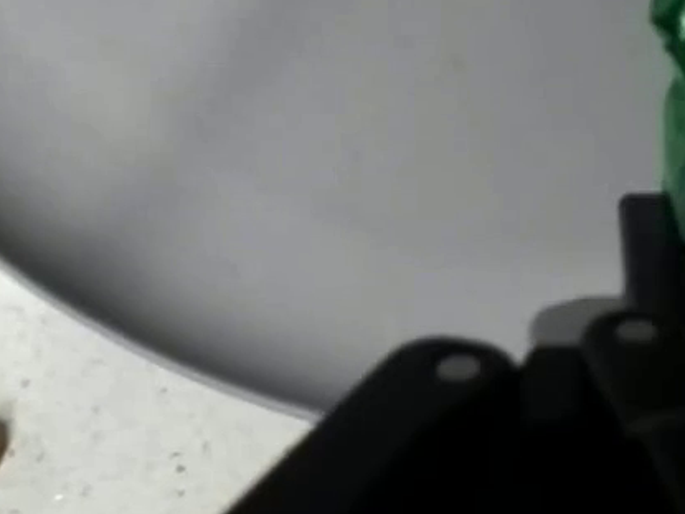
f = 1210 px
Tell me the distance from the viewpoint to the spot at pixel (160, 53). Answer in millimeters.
223 mm

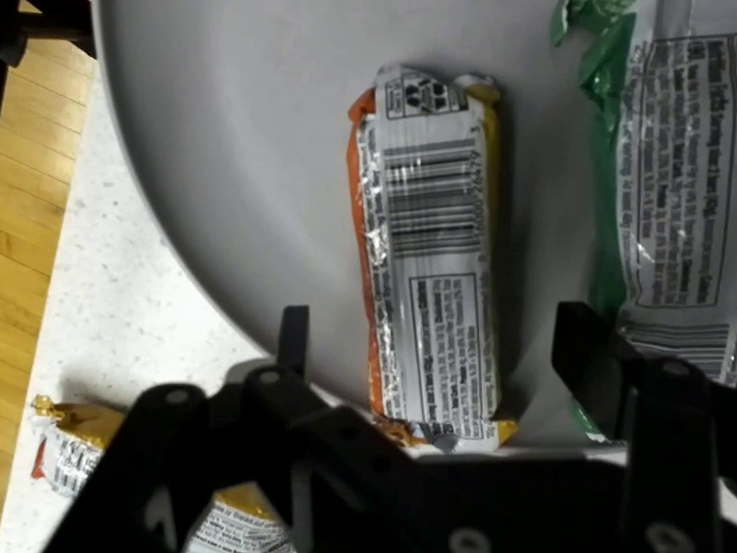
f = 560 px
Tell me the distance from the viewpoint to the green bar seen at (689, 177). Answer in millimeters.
138 mm

